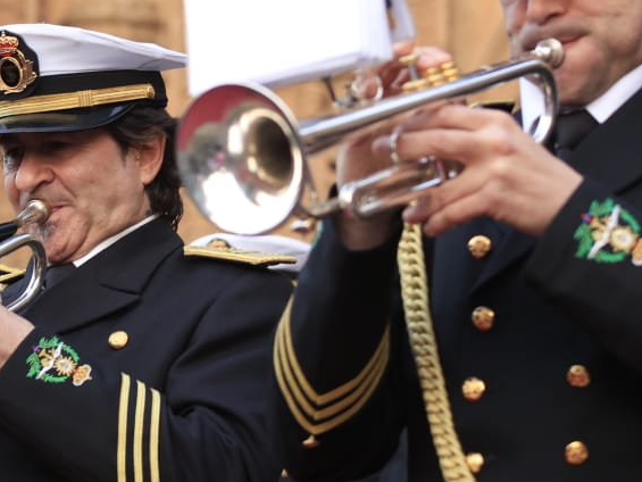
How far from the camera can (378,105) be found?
219 inches

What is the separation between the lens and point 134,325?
7.93 meters

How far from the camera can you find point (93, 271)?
26.6ft

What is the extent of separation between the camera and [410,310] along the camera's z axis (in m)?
6.39

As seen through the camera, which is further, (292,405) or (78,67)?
(78,67)

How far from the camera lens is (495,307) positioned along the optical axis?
6.23 meters

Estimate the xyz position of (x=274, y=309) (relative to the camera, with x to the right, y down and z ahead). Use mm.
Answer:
(-84, 124, 7966)

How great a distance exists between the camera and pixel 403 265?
255 inches

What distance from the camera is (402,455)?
11018mm

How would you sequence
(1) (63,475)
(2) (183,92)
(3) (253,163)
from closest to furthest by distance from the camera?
(3) (253,163) → (1) (63,475) → (2) (183,92)

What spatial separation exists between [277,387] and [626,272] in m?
0.97

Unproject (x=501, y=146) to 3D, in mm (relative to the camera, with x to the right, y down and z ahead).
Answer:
(229, -120, 5588)

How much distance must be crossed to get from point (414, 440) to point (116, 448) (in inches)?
38.4

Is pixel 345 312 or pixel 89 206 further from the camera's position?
pixel 89 206

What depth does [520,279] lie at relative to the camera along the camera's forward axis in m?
6.19

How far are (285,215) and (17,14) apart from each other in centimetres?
2142

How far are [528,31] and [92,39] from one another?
6.79ft

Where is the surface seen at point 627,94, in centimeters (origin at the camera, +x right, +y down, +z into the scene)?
(44, -21, 635)

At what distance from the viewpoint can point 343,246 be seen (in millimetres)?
5976

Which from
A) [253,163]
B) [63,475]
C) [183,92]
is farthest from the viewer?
[183,92]

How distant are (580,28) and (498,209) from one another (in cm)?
73

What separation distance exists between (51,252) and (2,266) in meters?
0.62
